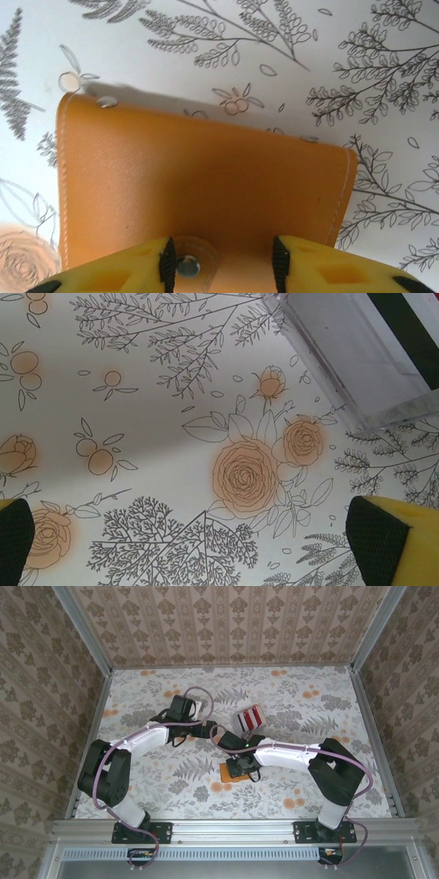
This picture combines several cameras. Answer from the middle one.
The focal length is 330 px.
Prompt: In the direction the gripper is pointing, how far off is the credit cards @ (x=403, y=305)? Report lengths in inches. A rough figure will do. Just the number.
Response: 4

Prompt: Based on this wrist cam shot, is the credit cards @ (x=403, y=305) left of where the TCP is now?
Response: nope

